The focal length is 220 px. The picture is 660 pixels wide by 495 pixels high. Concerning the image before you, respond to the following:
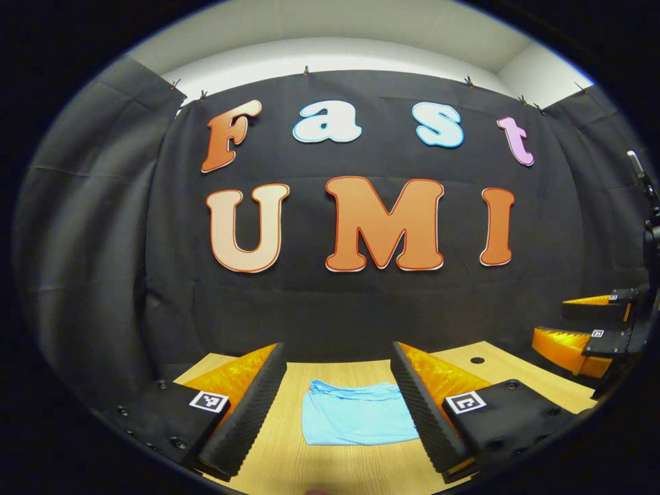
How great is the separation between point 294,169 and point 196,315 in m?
0.721

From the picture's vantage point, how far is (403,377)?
108 millimetres

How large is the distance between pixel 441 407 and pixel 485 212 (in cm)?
79.9

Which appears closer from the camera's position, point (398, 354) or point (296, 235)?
point (398, 354)

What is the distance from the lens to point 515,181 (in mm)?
623

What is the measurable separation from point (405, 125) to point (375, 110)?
133 millimetres

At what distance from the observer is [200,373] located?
21.08 inches

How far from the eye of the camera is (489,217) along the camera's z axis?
0.635m

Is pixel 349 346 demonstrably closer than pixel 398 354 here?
No

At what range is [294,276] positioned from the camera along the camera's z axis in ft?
2.242

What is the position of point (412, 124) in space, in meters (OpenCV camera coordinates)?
(0.297, -0.522, 0.655)

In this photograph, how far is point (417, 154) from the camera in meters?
0.655

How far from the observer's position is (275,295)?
0.689 metres

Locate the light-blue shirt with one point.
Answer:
[357,420]

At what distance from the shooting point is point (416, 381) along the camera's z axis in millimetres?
90

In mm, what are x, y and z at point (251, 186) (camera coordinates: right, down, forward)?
(-268, -237, 695)

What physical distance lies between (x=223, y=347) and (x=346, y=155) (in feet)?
3.016
